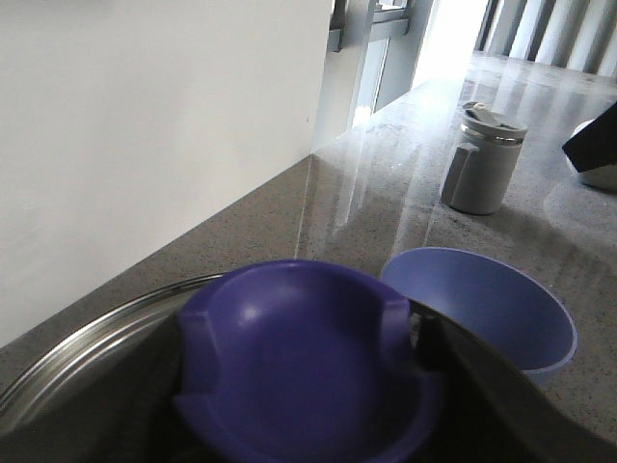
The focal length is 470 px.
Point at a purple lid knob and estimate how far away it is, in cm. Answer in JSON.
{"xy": [308, 348], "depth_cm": 10.7}
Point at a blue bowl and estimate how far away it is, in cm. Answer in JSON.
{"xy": [492, 298], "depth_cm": 43.8}
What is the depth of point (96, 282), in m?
0.414
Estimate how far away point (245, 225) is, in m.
0.552
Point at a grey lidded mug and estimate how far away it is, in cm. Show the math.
Position in the image: (486, 160)
Opposite edges: (467, 214), (496, 112)
Size in the image = √((496 - 467)² + (214 - 112)²) = 106 px
Physical size ≈ 15.0 cm
Depth = focal length · physical size / size in the image = 470 · 15.0 / 106 = 66.5 cm
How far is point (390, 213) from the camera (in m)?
0.635
